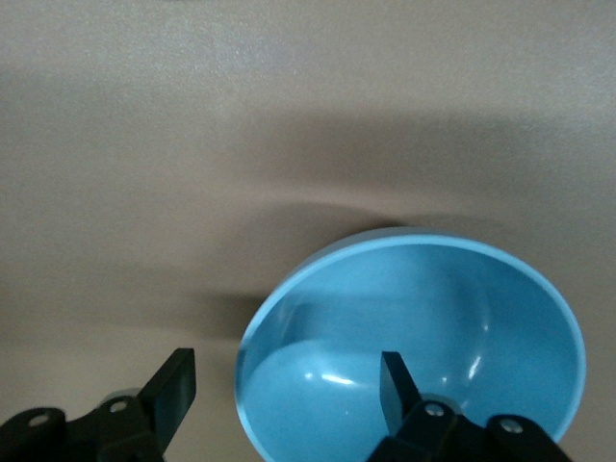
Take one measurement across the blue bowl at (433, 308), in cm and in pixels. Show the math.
Real size ≈ 12.7 cm
Edge pixels: (236, 361), (577, 324)
Size in the image = √((577 - 236)² + (361 - 324)²) = 343 px
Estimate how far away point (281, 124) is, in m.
0.17
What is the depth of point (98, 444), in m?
0.09
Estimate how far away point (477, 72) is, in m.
0.16
